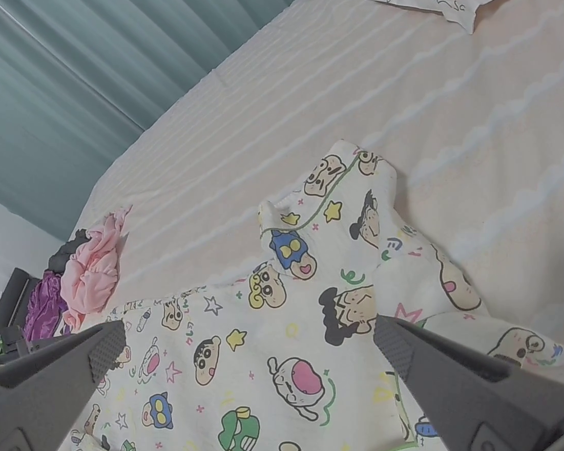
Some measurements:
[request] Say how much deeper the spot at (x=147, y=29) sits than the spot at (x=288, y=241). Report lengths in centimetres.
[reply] about 78.6 centimeters
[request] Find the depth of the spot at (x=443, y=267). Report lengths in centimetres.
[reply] about 16.0 centimeters
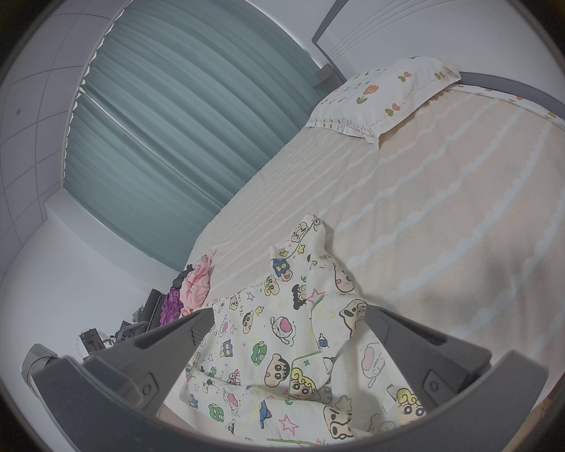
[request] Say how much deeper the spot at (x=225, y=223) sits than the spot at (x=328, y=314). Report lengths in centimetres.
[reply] about 84.9 centimeters
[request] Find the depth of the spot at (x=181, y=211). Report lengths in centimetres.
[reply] about 174.3 centimeters
